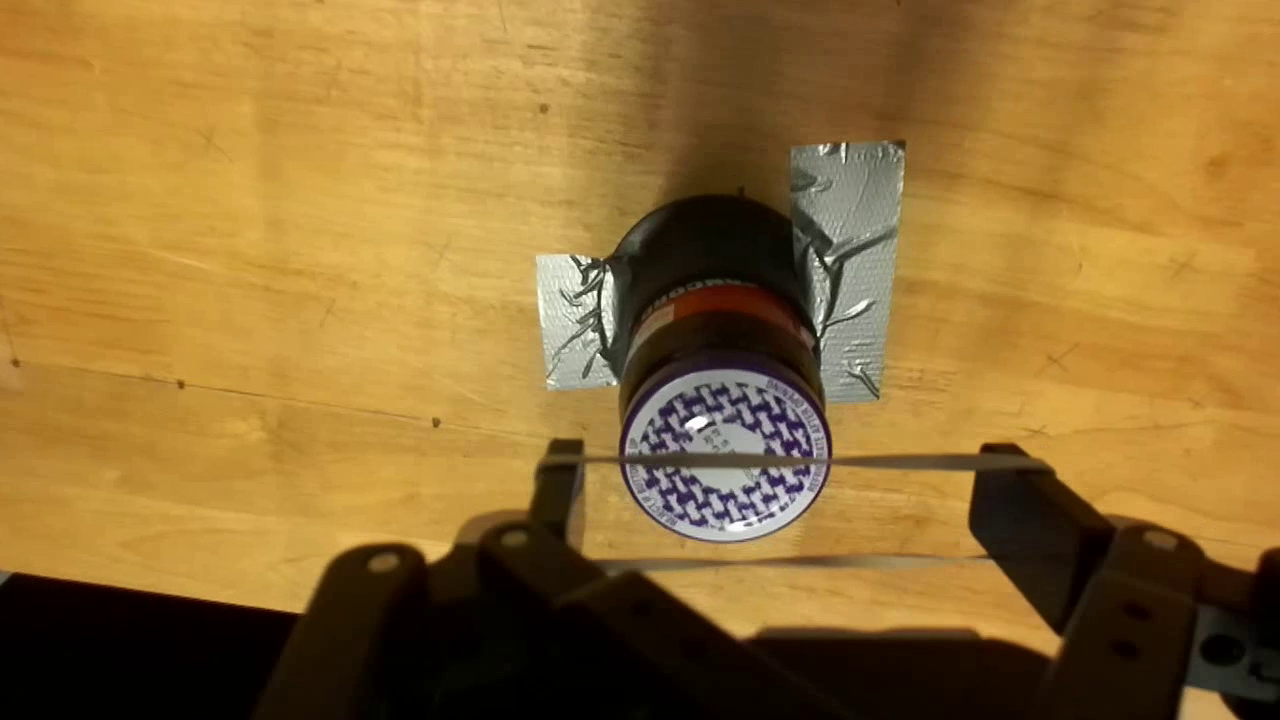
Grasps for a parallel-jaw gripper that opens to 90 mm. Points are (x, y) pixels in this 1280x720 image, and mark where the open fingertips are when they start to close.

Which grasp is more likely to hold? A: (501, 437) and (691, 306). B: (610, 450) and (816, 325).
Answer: B

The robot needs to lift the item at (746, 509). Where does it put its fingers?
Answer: [[590, 396], [850, 373]]

